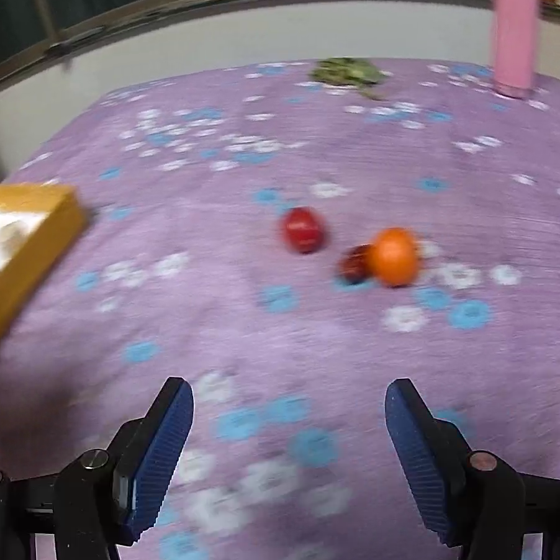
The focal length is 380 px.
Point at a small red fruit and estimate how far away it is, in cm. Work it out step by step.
Pixel: (303, 228)
Edges: (293, 208), (314, 251)
Size in pixels = √((314 - 293)² + (251 - 208)²) = 48 px
Physical size ≈ 3.2 cm
Distance from the camera = focal length × physical size / size in pixels = 380 × 3.2 / 48 = 25.3 cm
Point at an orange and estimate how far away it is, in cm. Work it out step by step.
Pixel: (393, 256)
Edges: (393, 228), (393, 286)
Size in pixels = 286 - 228 = 58 px
Physical size ≈ 3.4 cm
Distance from the camera = focal length × physical size / size in pixels = 380 × 3.4 / 58 = 22.3 cm
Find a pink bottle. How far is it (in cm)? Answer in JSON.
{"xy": [510, 30], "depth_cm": 35.4}
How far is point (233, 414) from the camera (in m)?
0.19
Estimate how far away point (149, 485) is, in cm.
7.3
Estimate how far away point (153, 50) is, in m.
1.16
